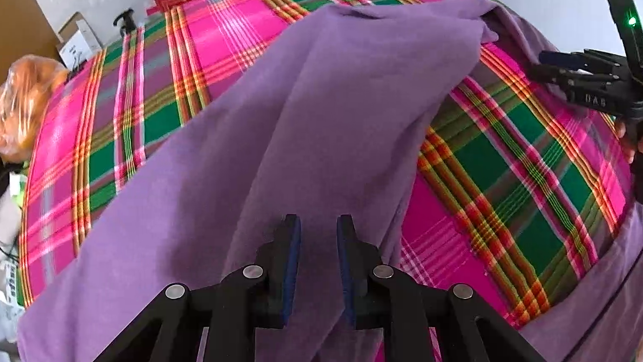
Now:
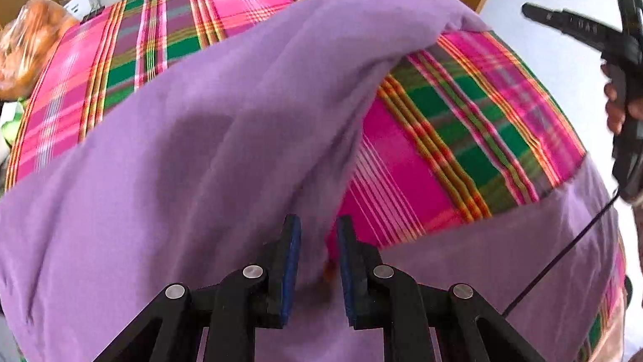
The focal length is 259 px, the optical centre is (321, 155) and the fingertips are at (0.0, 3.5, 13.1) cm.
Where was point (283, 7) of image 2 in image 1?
[279, 38]
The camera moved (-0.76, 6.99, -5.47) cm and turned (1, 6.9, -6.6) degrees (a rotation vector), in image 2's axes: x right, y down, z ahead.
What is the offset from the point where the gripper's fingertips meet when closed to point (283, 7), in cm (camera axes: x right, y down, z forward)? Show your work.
In image 1: (279, 38)
Lens distortion: too large to triangulate
Depth by eye ≈ 27.8 cm
Right of the camera ≈ -4.6 cm
Down from the camera ≈ -18.2 cm
Offset = (right, down, depth) − fingertips = (-4.6, -18.2, 27.8) − (0.0, 3.5, 13.1) = (-4.6, -21.7, 14.7) cm
Would closing now pinch that exact spot? no
